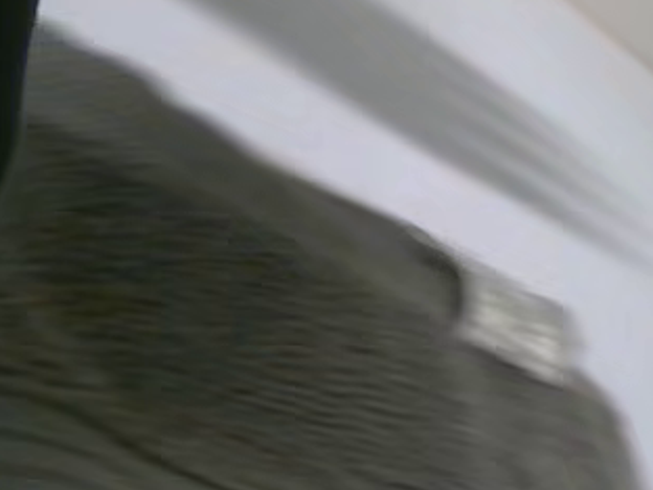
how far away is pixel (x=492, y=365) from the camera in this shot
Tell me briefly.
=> Maybe 29.0 cm.
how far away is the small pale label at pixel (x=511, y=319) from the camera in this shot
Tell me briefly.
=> Maybe 31.5 cm.
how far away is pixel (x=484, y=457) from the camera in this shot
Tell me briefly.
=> Maybe 25.9 cm.
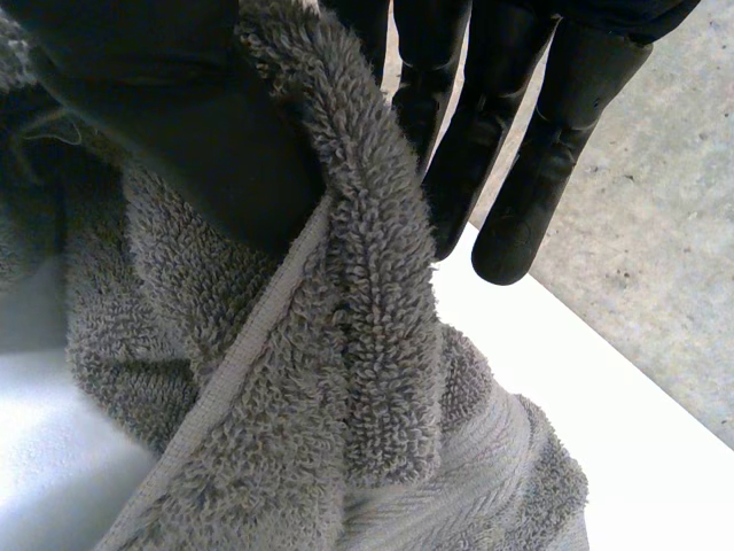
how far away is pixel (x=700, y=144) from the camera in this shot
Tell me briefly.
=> Maybe 49.3 cm.
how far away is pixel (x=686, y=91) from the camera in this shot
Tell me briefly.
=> Maybe 49.3 cm.
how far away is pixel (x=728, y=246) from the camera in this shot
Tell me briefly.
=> Maybe 49.1 cm.
